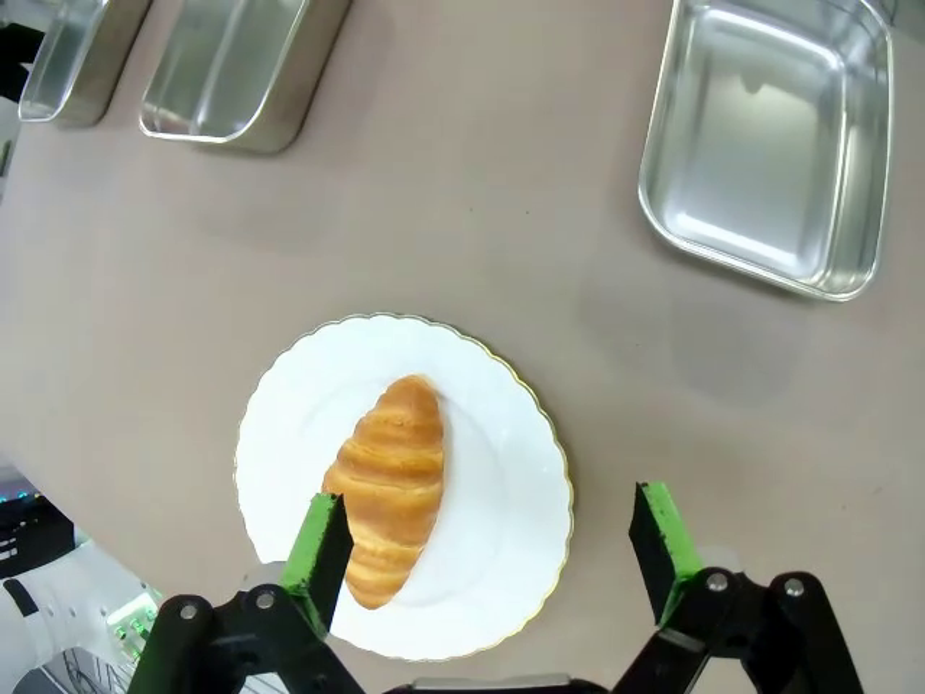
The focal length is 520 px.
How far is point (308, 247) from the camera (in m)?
0.32
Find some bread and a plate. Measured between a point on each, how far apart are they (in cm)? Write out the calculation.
Bread: pixel (386, 487), depth ≈ 27.4 cm
Plate: pixel (492, 461), depth ≈ 28.0 cm
Gap in the image plane ≈ 5.9 cm
Depth gap = 28.0 - 27.4 = 0.6 cm
Distance = √(gap in the image plane² + depth gap²) = √(5.9² + 0.6²) = 5.9 cm
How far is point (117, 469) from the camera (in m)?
0.39
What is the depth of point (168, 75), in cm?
30.3
